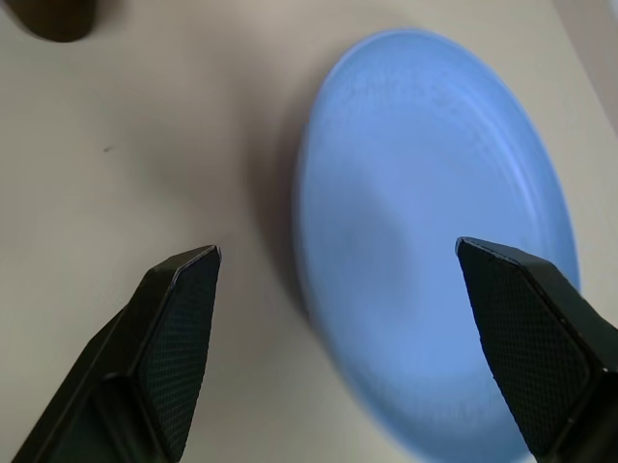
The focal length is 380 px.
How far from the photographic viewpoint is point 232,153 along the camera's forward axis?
140 millimetres

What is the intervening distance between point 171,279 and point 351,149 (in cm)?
11.4

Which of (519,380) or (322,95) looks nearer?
(519,380)

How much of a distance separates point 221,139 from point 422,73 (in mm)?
118

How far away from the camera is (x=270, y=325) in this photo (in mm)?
124

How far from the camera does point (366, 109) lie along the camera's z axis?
0.574 feet

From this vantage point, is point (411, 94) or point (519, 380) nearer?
point (519, 380)

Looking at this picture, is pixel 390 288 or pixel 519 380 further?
pixel 390 288

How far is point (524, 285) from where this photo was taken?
0.236 ft

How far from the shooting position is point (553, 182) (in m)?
0.240

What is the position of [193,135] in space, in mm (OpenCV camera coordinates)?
(-39, -34, 134)

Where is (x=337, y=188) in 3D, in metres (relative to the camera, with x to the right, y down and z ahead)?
(0.014, -0.018, 0.157)

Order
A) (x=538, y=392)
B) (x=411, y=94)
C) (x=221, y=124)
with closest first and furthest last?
(x=538, y=392)
(x=221, y=124)
(x=411, y=94)

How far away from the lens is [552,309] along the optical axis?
0.066 metres

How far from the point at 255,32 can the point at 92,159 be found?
8.6cm

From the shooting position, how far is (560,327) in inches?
2.48

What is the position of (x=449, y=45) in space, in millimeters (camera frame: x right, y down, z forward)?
(77, -99, 201)

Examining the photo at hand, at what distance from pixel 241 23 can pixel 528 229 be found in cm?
20.4

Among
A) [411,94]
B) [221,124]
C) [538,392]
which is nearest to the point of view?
[538,392]

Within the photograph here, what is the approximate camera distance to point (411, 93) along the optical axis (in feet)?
0.639

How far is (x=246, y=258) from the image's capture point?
13.1cm

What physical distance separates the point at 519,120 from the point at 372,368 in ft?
0.601

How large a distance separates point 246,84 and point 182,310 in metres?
0.106
